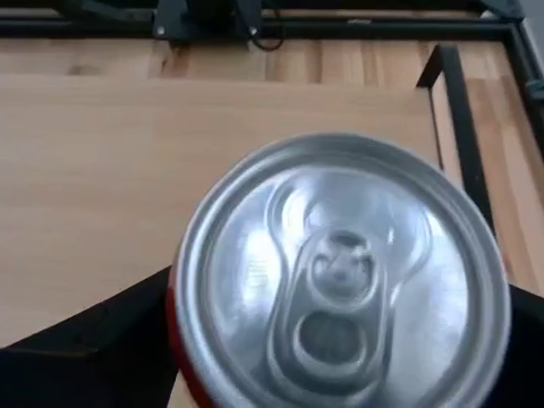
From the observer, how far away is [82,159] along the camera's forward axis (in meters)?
0.222

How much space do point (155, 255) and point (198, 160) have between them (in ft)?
0.202

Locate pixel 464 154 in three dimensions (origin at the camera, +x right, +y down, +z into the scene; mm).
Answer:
(97, -25, 181)

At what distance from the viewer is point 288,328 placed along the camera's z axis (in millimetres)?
64

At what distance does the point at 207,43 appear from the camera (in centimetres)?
44.9

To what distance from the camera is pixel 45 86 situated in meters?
0.245

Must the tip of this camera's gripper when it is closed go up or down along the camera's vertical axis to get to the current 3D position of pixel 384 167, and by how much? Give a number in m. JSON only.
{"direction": "up", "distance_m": 0.027}

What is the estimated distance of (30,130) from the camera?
231 millimetres

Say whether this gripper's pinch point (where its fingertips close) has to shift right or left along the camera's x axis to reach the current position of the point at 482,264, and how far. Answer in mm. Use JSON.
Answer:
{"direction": "right", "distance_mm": 27}

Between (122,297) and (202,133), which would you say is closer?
(122,297)

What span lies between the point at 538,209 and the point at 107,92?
15.89 inches

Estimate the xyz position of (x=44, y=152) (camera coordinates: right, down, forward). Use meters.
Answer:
(-0.138, -0.031, 0.224)

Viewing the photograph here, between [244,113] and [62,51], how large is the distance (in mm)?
340

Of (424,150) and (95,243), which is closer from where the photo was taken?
(95,243)

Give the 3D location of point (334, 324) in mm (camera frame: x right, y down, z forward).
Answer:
(11, 21, 64)

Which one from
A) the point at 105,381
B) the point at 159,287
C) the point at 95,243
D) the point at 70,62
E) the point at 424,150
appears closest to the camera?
the point at 105,381

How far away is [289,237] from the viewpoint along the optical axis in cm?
7.1

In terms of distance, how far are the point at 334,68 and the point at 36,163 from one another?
332mm

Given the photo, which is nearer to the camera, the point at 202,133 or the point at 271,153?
the point at 271,153

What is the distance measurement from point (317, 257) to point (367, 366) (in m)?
0.020

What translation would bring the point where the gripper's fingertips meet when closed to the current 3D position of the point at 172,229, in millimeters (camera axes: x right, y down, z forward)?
(-67, -5, 94)

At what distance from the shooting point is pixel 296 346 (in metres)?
0.062

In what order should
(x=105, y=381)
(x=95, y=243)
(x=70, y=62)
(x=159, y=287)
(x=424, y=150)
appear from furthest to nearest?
(x=70, y=62), (x=424, y=150), (x=95, y=243), (x=159, y=287), (x=105, y=381)

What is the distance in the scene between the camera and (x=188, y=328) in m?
0.064

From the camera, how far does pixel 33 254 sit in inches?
7.78

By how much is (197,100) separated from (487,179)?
0.308 meters

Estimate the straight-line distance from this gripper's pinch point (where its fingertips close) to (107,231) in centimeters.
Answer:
14.0
